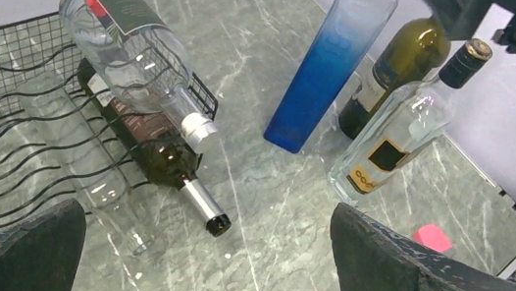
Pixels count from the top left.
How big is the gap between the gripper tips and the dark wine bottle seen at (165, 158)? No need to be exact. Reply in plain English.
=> Looks like 14 inches.
